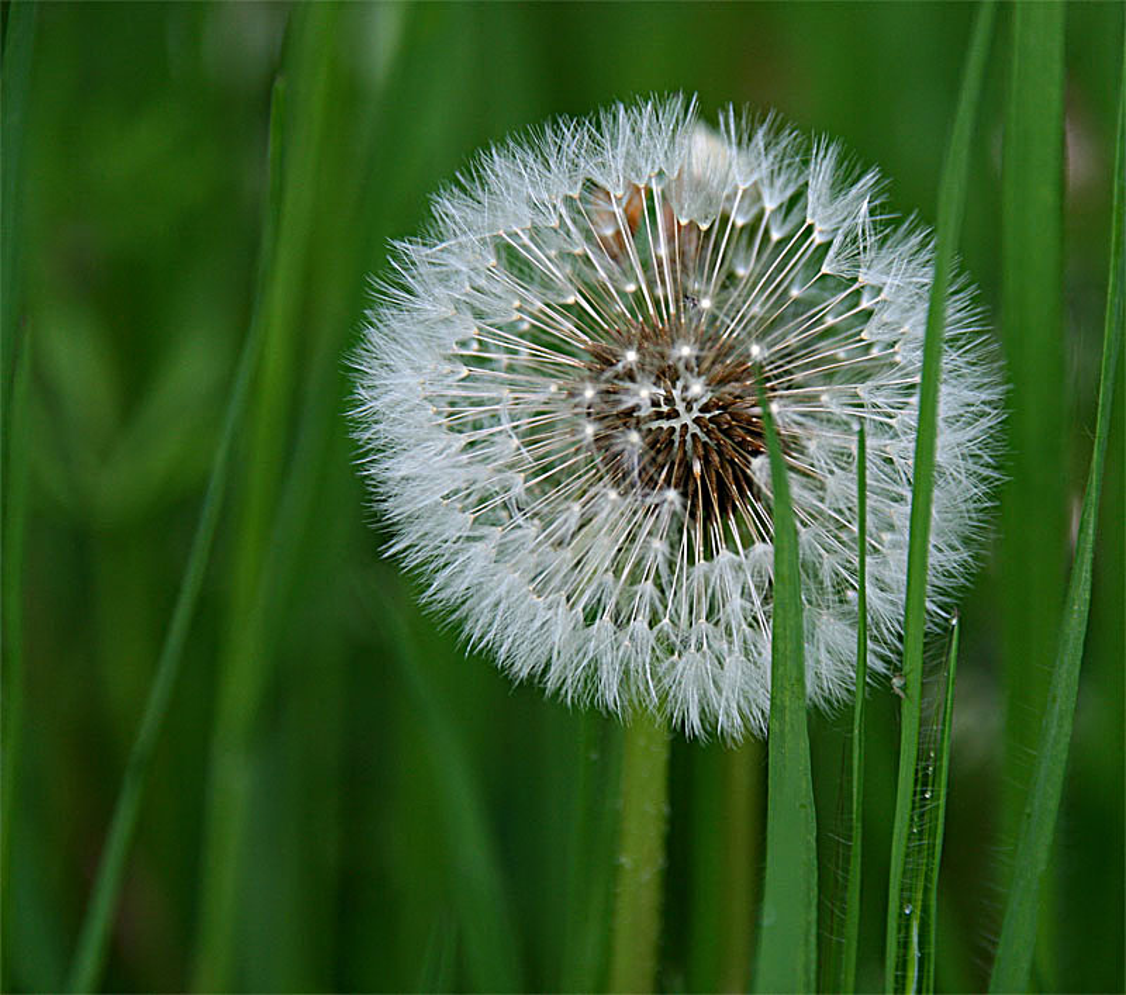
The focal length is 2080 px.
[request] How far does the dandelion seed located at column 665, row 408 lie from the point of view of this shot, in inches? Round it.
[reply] 5 inches
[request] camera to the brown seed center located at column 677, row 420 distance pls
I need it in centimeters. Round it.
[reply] 14 centimeters
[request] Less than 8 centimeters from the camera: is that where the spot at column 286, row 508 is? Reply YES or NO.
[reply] NO
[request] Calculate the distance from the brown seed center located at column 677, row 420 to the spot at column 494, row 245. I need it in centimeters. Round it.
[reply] 2 centimeters
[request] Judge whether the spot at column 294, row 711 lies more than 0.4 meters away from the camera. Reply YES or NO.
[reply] NO
